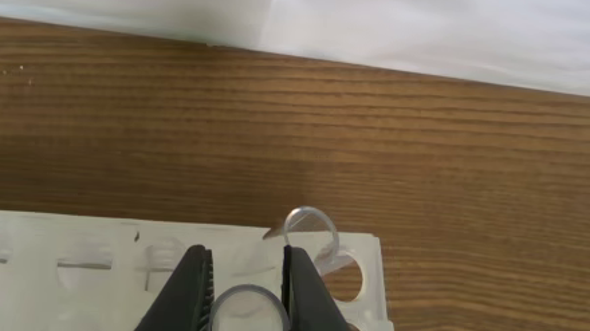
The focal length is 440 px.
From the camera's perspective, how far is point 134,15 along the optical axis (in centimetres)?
26.5

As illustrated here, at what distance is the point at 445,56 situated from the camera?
0.309 metres

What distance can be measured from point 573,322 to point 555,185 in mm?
86

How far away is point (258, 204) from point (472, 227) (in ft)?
0.438

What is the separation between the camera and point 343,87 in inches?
11.91

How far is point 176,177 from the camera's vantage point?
0.248 metres

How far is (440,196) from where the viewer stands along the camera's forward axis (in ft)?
0.943

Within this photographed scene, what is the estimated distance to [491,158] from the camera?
1.012 ft

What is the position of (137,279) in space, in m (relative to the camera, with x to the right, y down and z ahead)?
(-0.053, 0.039, 0.146)

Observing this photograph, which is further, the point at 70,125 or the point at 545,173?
the point at 545,173

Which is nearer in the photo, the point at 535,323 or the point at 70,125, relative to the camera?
the point at 70,125

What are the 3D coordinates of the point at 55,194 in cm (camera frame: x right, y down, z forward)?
(-13.1, 1.6, 22.8)

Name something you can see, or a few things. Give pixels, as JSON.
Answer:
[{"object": "clear test tube", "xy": [250, 330]}]

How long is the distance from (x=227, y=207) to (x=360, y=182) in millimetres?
84

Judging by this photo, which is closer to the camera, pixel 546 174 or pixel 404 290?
pixel 404 290

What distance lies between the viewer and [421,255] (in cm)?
26.8

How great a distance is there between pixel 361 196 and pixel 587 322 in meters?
0.147

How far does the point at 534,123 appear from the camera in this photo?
0.330m
